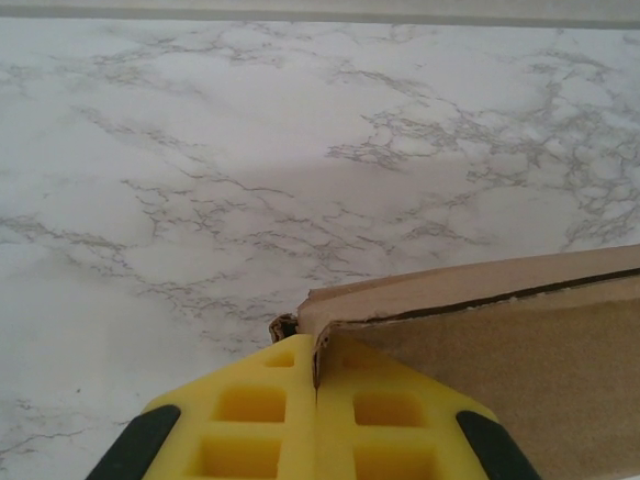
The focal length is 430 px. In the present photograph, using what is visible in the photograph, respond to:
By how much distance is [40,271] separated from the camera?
26.3cm

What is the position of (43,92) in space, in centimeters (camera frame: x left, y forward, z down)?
(21.8, 33.0, -11.6)

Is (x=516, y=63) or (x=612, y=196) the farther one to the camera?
(x=516, y=63)

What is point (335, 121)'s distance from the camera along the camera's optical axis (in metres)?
0.361

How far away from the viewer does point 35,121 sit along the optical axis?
31.6 centimetres

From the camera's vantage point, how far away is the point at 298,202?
0.316m

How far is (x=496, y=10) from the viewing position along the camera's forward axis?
0.486 metres

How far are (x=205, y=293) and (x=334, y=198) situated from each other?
0.117m

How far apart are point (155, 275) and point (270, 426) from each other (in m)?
0.234

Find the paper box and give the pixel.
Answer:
[514,376]

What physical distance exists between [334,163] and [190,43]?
179mm

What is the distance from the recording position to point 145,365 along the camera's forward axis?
247 millimetres

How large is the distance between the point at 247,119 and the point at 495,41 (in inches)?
11.40

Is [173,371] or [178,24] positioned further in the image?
[178,24]

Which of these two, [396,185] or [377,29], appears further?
[377,29]

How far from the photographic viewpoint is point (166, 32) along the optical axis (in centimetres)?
38.4

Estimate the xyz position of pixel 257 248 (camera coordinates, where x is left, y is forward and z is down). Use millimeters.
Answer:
(43, 293, 6)

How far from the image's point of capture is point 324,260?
296 mm
